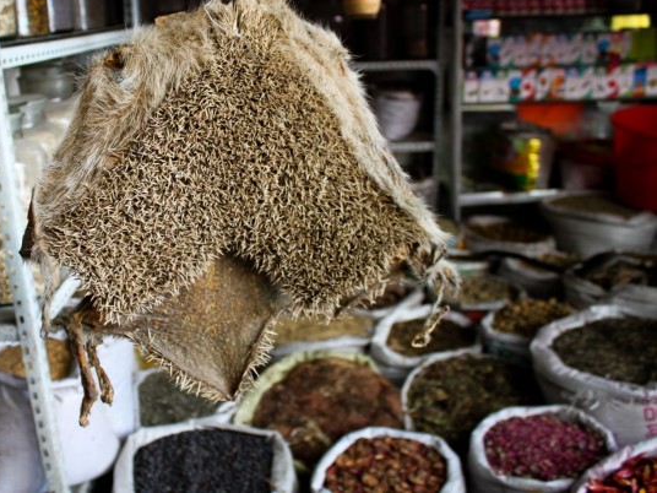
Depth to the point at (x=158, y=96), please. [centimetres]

That's 100.3 centimetres.

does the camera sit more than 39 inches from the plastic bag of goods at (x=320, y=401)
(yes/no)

Yes

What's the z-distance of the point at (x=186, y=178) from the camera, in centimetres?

99.8 centimetres.

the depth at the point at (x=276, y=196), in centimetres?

Maybe 100.8 centimetres.

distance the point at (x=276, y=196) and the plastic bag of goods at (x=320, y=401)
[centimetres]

About 133.6 centimetres, straight-line.

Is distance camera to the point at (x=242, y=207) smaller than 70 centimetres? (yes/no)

No

